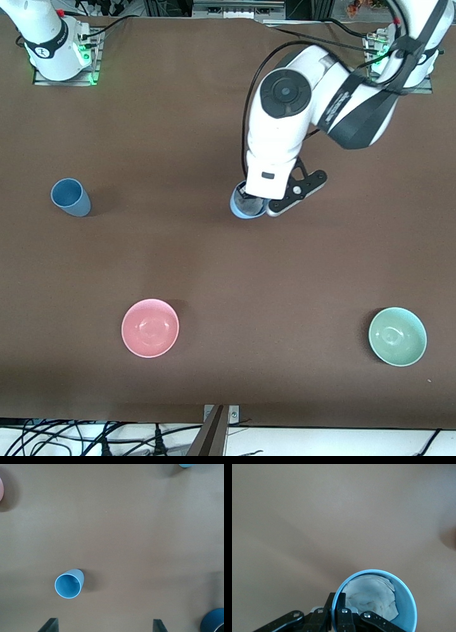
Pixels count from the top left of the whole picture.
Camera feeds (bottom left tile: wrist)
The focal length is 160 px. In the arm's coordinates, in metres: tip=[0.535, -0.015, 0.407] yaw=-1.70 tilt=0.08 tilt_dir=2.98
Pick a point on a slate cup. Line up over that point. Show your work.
Slate cup: pixel (69, 584)
Where the gripper would land: (113, 559)
Offset right in the picture ≈ -0.153 m
Offset up in the picture ≈ -0.078 m
Picture right, in the arm's axes = (cos(yaw), sin(yaw)) = (cos(-1.70), sin(-1.70)) = (-0.129, -0.992)
Picture up, in the arm's axes = (-sin(yaw), cos(yaw)) = (0.992, -0.129)
Move = offset right * picture right + offset up * picture up = -0.153 * (-0.129, -0.992) + (-0.078) * (0.992, -0.129) = (-0.058, 0.162) m
New position = tip + move = (0.535, -0.015) + (-0.058, 0.162) = (0.477, 0.147) m
Distance to move = sqrt((-0.058)^2 + 0.162^2) = 0.172 m
Already lined up (within 0.02 m)? 0.172 >= 0.02, so no
